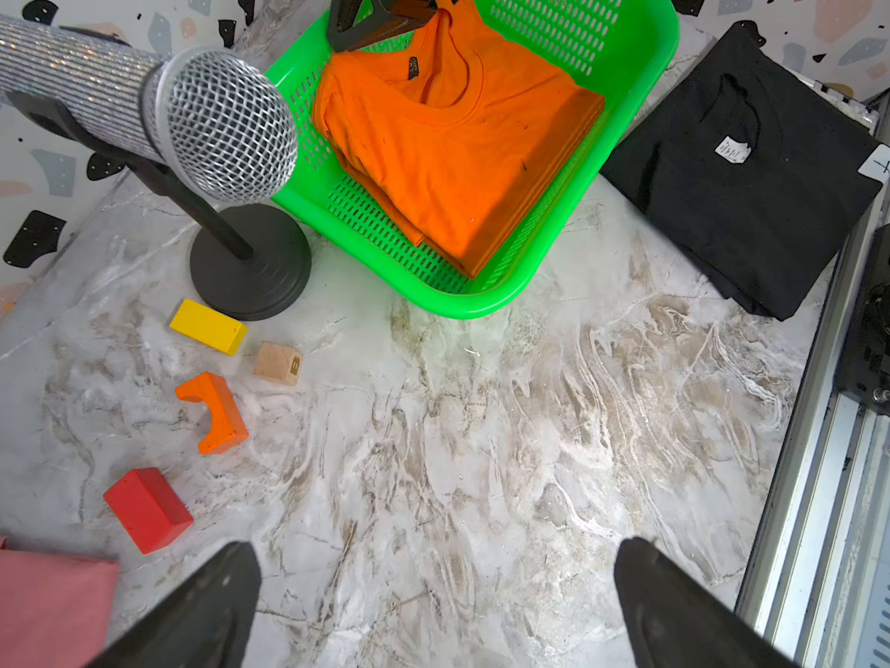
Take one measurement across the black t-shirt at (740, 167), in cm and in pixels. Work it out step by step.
True size ≈ 24.2 cm
Edge pixels: (661, 102), (838, 248)
Size in the image = √((838 − 661)² + (248 − 102)²) = 229 px
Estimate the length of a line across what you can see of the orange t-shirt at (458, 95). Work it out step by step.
True size ≈ 23.0 cm
Edge pixels: (379, 203), (502, 37)
Size in the image = √((502 − 379)² + (203 − 37)²) = 207 px
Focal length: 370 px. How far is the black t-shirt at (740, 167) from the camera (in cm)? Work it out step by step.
Depth = focal length × true size / size in the image = 370 × 24.2 / 229 = 39.1 cm
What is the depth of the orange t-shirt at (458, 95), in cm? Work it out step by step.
Depth = focal length × true size / size in the image = 370 × 23.0 / 207 = 41.1 cm
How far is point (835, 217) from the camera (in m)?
0.412
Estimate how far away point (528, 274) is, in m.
0.276
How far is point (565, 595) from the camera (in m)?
0.325
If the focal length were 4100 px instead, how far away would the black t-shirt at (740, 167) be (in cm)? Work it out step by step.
Depth = focal length × true size / size in the image = 4100 × 24.2 / 229 = 433.3 cm
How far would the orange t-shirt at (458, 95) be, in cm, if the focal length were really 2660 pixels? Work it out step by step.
Depth = focal length × true size / size in the image = 2660 × 23.0 / 207 = 295.6 cm
